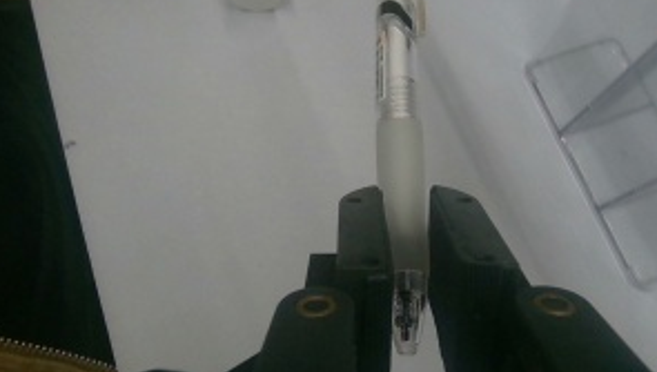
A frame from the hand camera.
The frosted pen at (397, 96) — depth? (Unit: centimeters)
around 10 centimeters
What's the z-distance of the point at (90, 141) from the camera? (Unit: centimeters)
around 23 centimeters
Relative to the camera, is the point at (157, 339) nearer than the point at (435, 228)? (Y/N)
N
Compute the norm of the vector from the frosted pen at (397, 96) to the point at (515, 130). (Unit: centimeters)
around 16 centimeters
